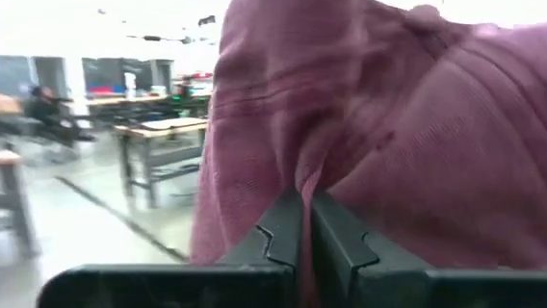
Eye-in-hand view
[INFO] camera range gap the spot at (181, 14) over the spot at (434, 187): 14.7 feet
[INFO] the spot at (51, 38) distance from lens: 14.0 feet
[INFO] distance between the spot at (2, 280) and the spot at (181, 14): 12.6 feet
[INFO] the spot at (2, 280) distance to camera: 7.2 feet
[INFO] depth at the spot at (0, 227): 8.1 feet
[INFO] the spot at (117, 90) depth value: 14.8 feet
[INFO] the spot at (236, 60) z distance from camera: 0.4 feet
